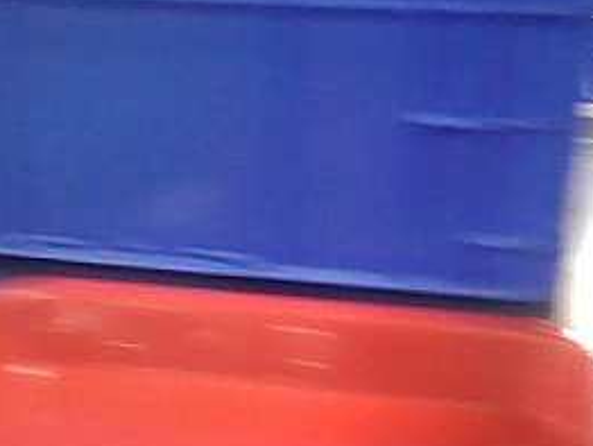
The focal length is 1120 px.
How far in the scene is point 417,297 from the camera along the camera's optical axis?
0.51 meters

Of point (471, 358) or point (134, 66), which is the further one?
point (134, 66)

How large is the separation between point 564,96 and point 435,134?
58 millimetres

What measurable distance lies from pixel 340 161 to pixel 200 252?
0.273 feet

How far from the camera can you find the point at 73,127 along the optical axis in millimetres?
537

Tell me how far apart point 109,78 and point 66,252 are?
0.09 m

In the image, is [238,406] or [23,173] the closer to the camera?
[238,406]

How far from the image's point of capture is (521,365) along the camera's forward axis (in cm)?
40.4

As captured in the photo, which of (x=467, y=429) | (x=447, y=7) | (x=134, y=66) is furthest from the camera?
(x=134, y=66)

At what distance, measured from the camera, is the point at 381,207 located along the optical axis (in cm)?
50.9

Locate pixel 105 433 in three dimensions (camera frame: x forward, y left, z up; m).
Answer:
(0.389, 0.066, -0.073)

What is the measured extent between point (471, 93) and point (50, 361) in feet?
0.68

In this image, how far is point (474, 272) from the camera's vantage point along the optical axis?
1.656 feet

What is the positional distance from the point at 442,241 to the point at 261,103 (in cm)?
10.3

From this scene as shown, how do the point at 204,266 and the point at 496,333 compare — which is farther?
the point at 204,266

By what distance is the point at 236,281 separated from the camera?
0.54 meters

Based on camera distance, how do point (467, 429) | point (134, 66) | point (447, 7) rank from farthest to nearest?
point (134, 66)
point (447, 7)
point (467, 429)

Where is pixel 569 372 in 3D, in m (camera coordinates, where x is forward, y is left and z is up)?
(0.393, -0.097, -0.053)

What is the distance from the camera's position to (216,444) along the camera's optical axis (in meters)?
0.38

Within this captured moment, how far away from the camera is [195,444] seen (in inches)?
15.10

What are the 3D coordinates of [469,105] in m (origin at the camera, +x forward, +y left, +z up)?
(0.485, -0.075, 0.051)

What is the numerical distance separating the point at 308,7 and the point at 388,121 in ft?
0.20

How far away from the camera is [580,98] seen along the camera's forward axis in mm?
479
